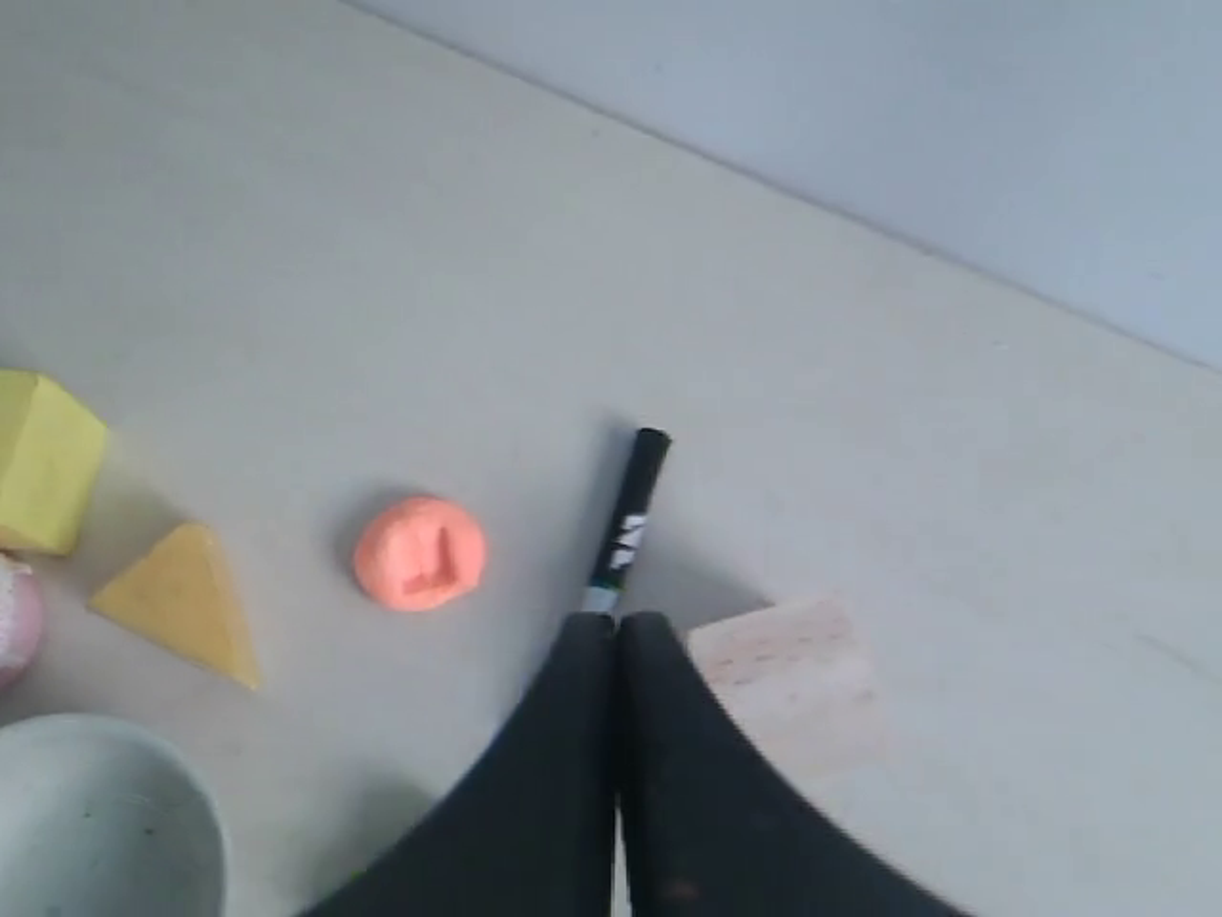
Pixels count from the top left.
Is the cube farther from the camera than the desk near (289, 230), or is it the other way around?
the desk

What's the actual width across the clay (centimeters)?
5.7 cm

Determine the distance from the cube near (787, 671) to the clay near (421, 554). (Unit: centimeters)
15.9 cm

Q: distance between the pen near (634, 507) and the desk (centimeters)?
22.4 cm

